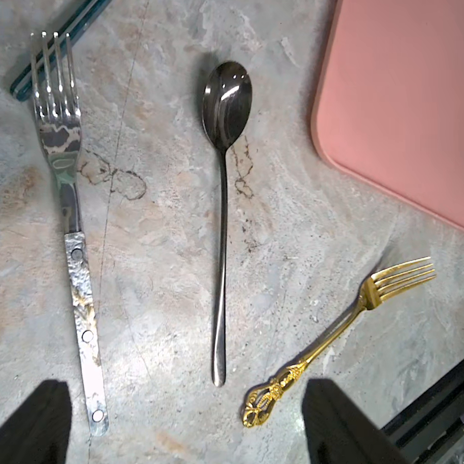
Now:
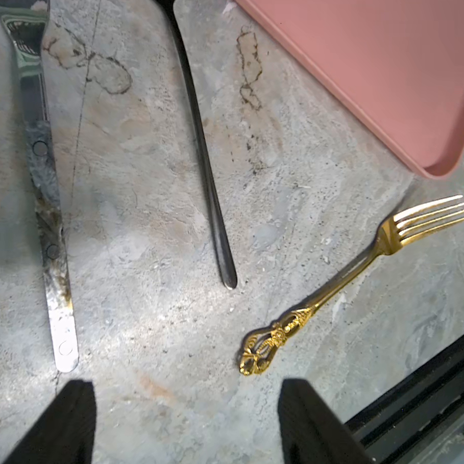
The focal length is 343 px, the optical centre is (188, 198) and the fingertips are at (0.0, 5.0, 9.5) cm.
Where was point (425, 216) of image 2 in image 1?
[400, 274]
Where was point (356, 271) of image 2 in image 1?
[342, 327]
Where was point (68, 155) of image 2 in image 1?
[97, 253]
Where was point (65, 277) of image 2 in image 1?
[96, 356]
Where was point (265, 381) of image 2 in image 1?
[266, 431]
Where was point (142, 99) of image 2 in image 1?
[155, 201]
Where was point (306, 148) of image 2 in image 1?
[292, 225]
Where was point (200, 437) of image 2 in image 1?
out of view
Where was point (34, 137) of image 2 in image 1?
[72, 246]
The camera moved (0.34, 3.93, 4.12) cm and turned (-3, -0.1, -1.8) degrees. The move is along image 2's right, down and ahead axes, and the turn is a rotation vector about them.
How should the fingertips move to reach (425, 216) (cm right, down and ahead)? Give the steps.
In image 1: (400, 274)
Lens distortion: small, but non-square pixels can throw off triangulation
Depth ~ 26.6 cm
Right of the camera = (x - centre x) * depth / focal length = (425 - 188) * 26.6 / 343 = 18.4 cm
Down from the camera = (y - centre y) * depth / focal length = (216 - 198) * 26.6 / 343 = 1.4 cm
From the fingertips = (right, down, depth) - fingertips = (18.4, 1.4, 26.6) - (0.0, 5.0, 9.5) = (18.4, -3.6, 17.1) cm
Would the fingertips close on that exact spot? no
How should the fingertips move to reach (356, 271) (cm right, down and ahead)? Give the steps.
In image 1: (342, 327)
Lens distortion: small, but non-square pixels can throw off triangulation
Depth ~ 24.3 cm
Right of the camera ~ 11.9 cm
Down from the camera ~ 4.9 cm
From the fingertips = (right, down, depth) - fingertips = (11.9, 4.9, 24.3) - (0.0, 5.0, 9.5) = (11.9, -0.1, 14.8) cm
Would the fingertips close on that exact spot? no
